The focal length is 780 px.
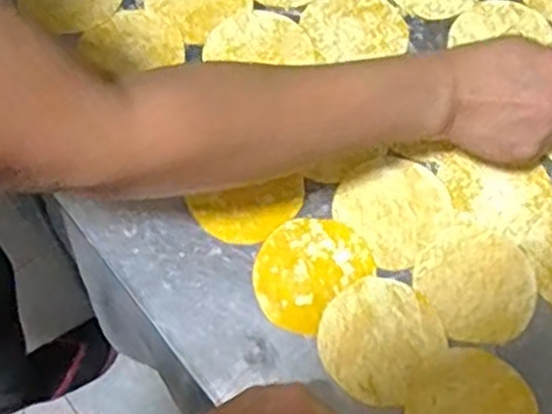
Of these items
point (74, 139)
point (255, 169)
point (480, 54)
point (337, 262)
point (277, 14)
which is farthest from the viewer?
point (277, 14)

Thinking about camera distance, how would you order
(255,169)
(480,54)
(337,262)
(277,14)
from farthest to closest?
1. (277,14)
2. (337,262)
3. (480,54)
4. (255,169)

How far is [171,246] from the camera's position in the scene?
0.55 metres

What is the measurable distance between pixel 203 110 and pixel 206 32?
239mm

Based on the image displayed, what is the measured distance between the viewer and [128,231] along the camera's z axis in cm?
54.6

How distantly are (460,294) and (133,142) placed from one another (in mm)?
272

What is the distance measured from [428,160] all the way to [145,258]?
0.22 meters

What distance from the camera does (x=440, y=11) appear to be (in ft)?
2.04

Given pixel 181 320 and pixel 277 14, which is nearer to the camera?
pixel 181 320

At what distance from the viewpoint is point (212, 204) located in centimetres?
55.7

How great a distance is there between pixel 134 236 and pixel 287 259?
109 mm

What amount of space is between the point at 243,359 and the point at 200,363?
29mm

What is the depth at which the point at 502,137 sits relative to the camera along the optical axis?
49.9cm

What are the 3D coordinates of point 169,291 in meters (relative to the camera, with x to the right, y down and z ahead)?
(-0.073, 0.058, 0.534)

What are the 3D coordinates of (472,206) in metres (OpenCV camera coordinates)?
(0.143, 0.000, 0.563)

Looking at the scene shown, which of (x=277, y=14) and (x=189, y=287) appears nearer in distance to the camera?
(x=189, y=287)

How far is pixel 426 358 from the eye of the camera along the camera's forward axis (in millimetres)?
519

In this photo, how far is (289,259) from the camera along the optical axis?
1.785 ft

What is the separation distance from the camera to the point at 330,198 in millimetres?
560

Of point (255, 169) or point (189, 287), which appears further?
point (189, 287)

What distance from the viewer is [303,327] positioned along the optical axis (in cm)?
52.6

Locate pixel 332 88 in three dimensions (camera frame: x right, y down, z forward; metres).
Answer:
(0.032, -0.068, 0.441)

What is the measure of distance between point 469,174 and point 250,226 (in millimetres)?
167
